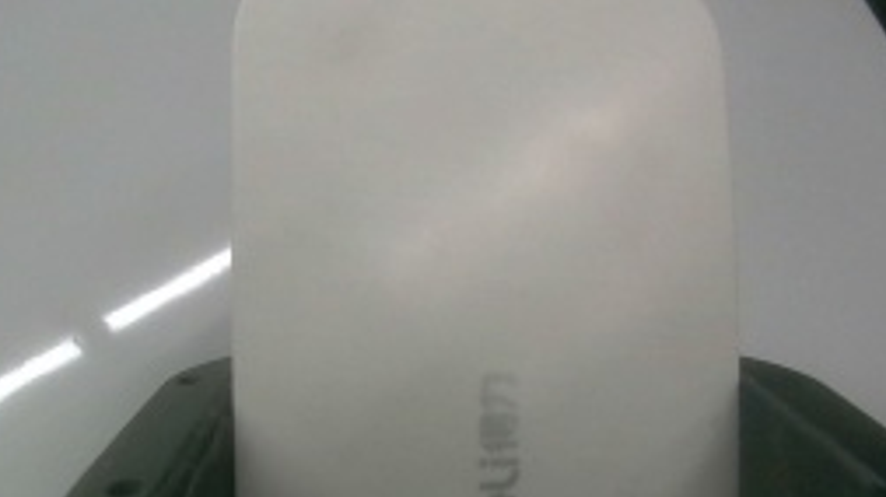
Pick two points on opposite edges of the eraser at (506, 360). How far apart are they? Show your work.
Actual size ≈ 5.9 cm
Opposite edges: (236, 360), (737, 360)
Size in pixels = 737 − 236 = 501 px
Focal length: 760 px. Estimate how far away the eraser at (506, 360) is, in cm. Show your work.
Depth = focal length × actual size / size in pixels = 760 × 5.9 / 501 = 9.0 cm
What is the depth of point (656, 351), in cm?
8.9
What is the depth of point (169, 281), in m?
0.17
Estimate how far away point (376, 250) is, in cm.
8.7
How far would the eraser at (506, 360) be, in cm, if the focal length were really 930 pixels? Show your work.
Depth = focal length × actual size / size in pixels = 930 × 5.9 / 501 = 11.0 cm
